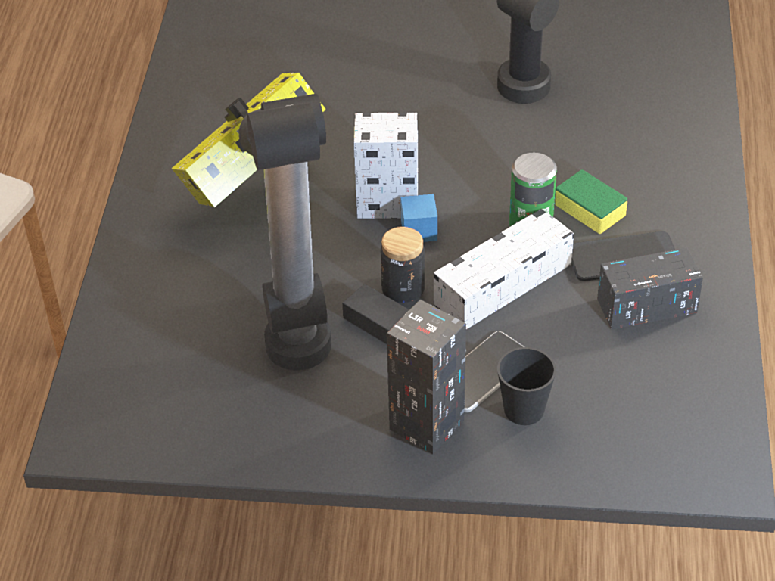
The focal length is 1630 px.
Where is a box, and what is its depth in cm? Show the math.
Position in the image: (372, 312)
Edge pixels: (362, 328), (383, 294)
Apparent size = √((383 − 362)² + (328 − 294)²) = 40 px
Real size ≈ 5.8 cm
Depth = focal length × real size / apparent size = 1630 × 5.8 / 40 = 236.3 cm
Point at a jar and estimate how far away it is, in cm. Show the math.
Position in the image: (403, 265)
Edge pixels: (402, 227), (402, 302)
Apparent size = 302 − 227 = 75 px
Real size ≈ 11.1 cm
Depth = focal length × real size / apparent size = 1630 × 11.1 / 75 = 241.2 cm
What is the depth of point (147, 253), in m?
2.455
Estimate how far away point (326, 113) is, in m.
2.673
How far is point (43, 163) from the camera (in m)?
3.808
